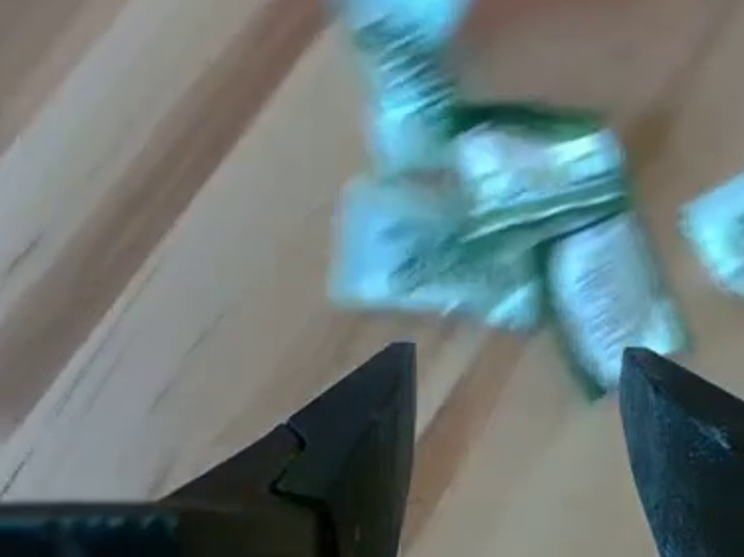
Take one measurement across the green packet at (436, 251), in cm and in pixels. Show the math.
True size ≈ 5.6 cm
Edges: (334, 238), (534, 265)
Size in the image = √((534 - 334)² + (265 - 238)²) = 202 px
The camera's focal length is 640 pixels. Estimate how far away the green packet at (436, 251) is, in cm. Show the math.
Distance from the camera = focal length × true size / size in the image = 640 × 5.6 / 202 = 17.7 cm
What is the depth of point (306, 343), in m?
0.176
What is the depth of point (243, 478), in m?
0.063
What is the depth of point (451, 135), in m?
0.179
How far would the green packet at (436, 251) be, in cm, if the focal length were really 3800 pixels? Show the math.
Distance from the camera = focal length × true size / size in the image = 3800 × 5.6 / 202 = 105.3 cm
